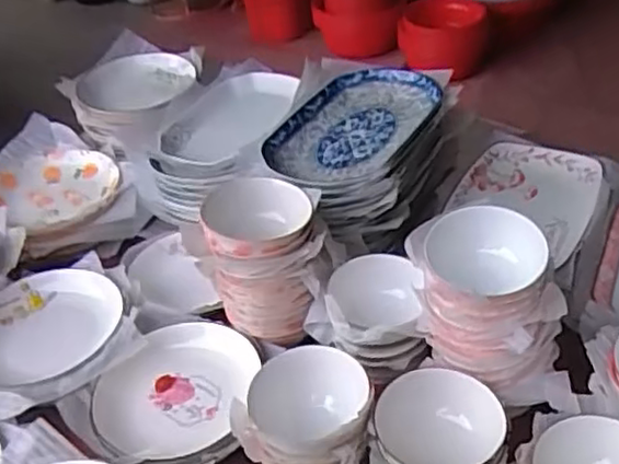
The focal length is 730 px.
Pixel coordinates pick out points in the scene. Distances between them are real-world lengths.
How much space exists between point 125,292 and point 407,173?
1.379ft

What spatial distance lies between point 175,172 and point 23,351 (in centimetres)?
32.9

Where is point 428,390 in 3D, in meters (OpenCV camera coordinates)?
(0.127, 0.168, 0.769)

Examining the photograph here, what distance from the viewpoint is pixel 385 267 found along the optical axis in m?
0.92

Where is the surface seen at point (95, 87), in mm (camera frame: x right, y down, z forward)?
(-389, -266, 1375)

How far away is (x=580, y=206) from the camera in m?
1.02

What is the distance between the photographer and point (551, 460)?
2.270 feet

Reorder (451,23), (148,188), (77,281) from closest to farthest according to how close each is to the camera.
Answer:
(77,281) → (148,188) → (451,23)

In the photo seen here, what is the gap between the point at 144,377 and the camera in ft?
3.04

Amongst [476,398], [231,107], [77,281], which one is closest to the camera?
[476,398]

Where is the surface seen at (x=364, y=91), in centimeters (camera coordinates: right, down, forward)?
(8.9, -22.8, 117.8)

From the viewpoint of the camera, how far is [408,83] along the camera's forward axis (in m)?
1.17

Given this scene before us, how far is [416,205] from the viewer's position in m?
1.05

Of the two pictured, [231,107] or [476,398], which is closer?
[476,398]

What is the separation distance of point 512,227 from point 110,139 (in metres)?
0.75

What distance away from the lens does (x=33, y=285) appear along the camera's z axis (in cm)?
103.8

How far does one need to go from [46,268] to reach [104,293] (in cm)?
11.7

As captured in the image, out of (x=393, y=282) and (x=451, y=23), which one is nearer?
(x=393, y=282)

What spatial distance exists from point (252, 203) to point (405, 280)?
22.4cm

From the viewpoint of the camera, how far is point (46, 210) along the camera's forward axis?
121.3cm

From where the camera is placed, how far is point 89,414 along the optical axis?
35.32 inches

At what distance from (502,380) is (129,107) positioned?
0.81 metres

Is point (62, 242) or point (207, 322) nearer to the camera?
point (207, 322)
